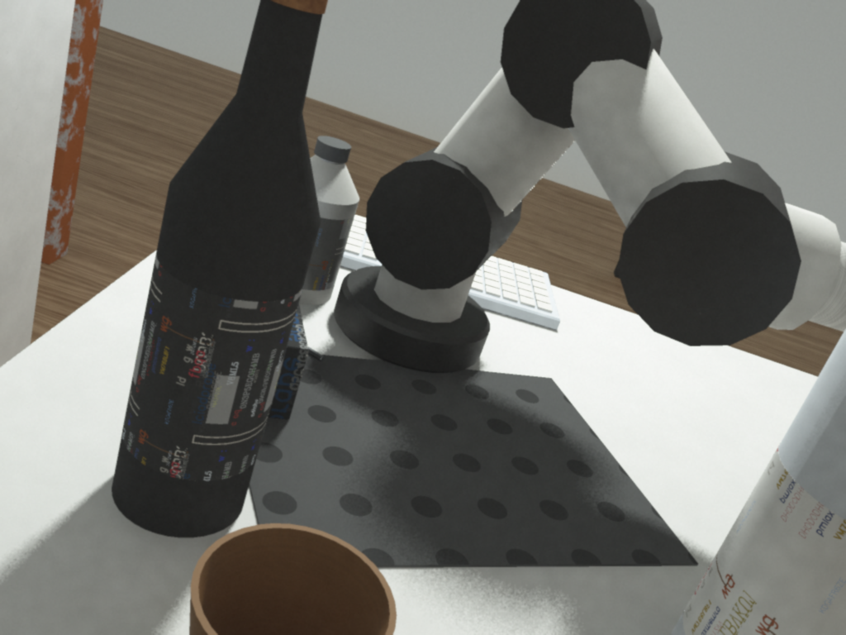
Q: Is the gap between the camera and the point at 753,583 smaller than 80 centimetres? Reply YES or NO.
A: YES.
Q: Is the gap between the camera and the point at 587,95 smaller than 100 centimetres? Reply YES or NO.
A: YES.
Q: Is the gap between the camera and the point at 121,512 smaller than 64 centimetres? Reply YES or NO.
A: YES.
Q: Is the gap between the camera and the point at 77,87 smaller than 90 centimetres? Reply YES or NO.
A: NO.
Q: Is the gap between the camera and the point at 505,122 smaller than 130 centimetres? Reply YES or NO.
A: YES.
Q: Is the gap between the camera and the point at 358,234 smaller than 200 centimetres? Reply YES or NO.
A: YES.
